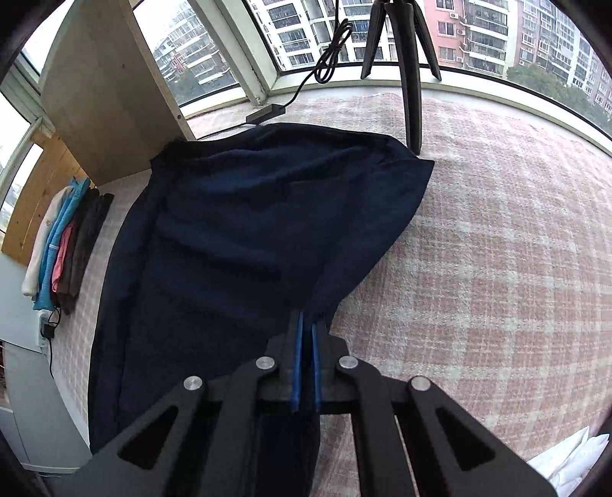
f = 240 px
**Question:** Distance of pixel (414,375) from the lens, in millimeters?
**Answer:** Somewhere near 143 millimeters.

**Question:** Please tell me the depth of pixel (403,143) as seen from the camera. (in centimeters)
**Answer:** I'd estimate 22.5 centimeters.

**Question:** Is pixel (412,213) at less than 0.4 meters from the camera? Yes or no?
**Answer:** yes

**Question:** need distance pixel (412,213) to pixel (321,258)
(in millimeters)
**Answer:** About 85 millimeters apart.

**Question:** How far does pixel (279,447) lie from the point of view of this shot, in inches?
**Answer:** Its depth is about 4.8 inches.

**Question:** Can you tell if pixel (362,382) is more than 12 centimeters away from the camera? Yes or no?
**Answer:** no

